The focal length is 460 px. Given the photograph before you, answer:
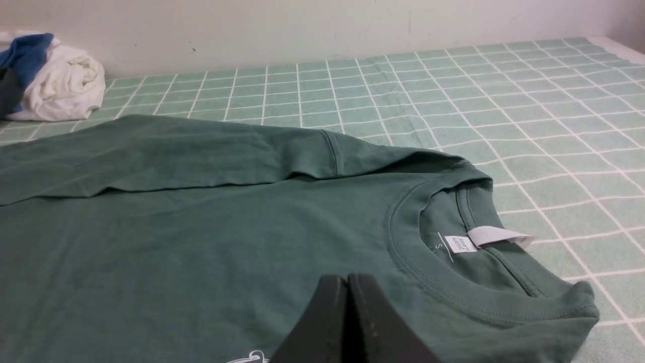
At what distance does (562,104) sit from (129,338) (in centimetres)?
52.7

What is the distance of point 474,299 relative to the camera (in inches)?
12.07

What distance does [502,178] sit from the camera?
1.406 feet

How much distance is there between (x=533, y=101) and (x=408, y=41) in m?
0.26

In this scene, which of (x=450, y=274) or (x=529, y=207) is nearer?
(x=450, y=274)

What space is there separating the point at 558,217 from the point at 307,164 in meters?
0.23

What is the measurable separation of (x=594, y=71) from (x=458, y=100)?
0.22 meters

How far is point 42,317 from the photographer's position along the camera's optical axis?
1.034 feet

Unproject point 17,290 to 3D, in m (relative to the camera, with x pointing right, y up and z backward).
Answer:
(-0.232, -0.074, -0.337)

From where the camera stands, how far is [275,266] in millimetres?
345

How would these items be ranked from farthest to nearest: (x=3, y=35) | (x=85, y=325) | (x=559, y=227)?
(x=3, y=35), (x=559, y=227), (x=85, y=325)

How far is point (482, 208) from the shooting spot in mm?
387

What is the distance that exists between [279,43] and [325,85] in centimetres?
13.3

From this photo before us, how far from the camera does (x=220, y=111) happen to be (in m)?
0.60

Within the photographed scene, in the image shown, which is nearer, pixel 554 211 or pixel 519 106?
pixel 554 211

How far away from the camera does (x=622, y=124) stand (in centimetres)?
50.3

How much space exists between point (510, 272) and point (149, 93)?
0.56 m

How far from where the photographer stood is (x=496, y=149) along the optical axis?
1.554 feet

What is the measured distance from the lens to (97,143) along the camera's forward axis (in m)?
0.53

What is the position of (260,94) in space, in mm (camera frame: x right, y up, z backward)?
(-100, 134, -643)

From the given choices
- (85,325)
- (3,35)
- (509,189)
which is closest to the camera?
(85,325)

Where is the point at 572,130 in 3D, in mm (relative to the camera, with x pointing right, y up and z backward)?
(262, 65, -501)
